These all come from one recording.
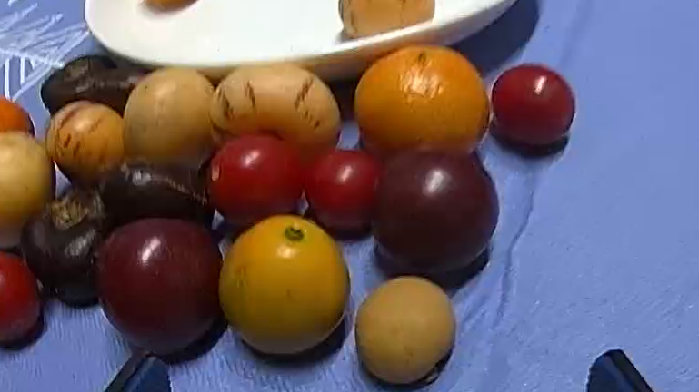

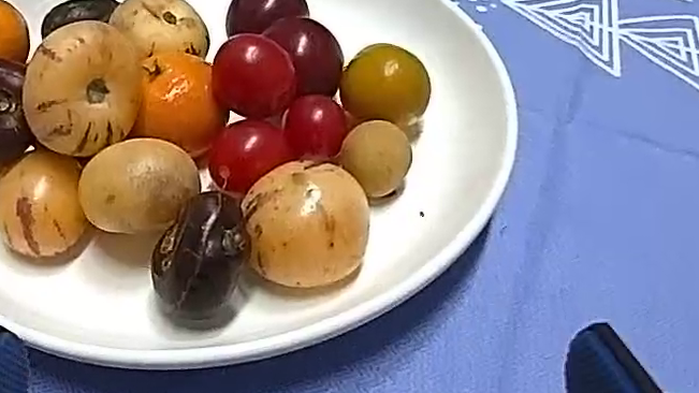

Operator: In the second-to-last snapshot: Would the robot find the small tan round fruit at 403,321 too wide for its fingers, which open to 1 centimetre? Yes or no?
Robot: yes
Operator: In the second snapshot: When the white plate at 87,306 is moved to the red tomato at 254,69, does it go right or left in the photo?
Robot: right
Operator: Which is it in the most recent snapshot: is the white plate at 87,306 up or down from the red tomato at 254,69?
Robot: down
